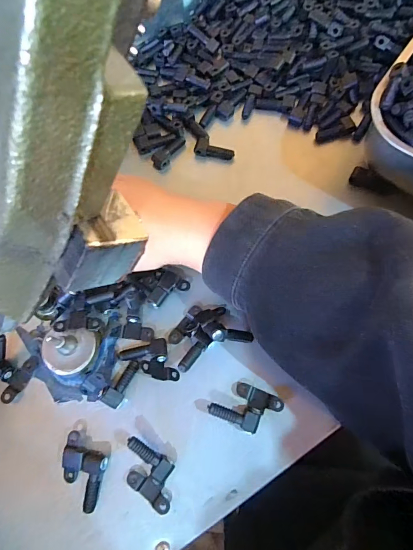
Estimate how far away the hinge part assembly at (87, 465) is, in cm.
24.9
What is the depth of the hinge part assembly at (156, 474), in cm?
24.4
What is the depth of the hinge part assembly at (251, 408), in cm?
25.5
